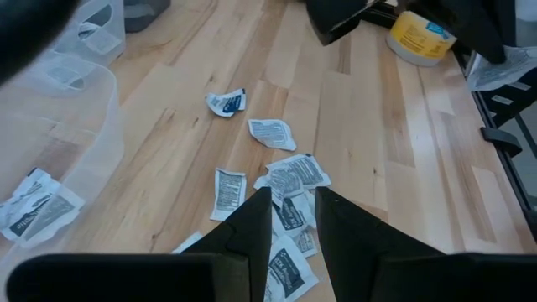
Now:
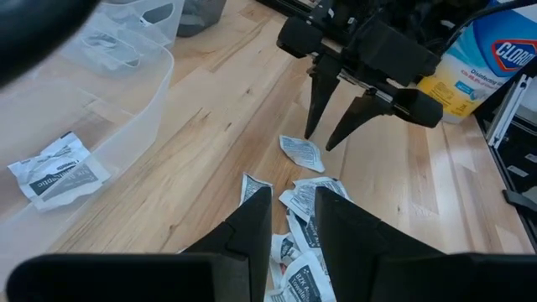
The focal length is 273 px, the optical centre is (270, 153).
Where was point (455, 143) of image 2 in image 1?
[431, 88]
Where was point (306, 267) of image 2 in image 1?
[283, 250]
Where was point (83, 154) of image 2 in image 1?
[54, 186]
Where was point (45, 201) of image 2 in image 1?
[28, 240]
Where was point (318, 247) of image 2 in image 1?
[293, 228]
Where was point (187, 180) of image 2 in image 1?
[162, 188]
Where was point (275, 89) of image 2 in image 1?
[239, 70]
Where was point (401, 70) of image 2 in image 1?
moved
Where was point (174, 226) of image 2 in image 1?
[156, 234]
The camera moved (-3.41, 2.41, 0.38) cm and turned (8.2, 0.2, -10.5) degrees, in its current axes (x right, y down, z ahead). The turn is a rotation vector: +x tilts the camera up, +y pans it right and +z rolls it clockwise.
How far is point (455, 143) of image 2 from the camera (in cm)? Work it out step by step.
In image 1: (431, 88)
Lens distortion: small
Corrected for the turn = (431, 88) rotated by (-8.2, -0.2, 10.5) degrees = (433, 158)
Parallax in x = 433 - 455 = -22 px
Pixels from centre = 433 - 270 = 163 px
Depth = (focal length * move right - pixels from centre * move ahead) / parallax = (273 * (-3.41) - 163 * 0.38) / (-22) = (-930.93 - 61.94) / (-22) = -992.87 / (-22) = 45.1 cm
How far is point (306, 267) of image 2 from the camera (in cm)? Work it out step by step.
In image 1: (283, 250)
Lens distortion: small
Corrected for the turn = (283, 250) rotated by (-8.2, -0.2, 10.5) degrees = (260, 297)
Parallax in x = 260 - 306 = -46 px
Pixels from centre = 260 - 270 = -10 px
Depth = (focal length * move right - pixels from centre * move ahead) / parallax = (273 * (-3.41) - (-10) * 0.38) / (-46) = (-930.93 - (-3.8)) / (-46) = -927.13 / (-46) = 20.2 cm
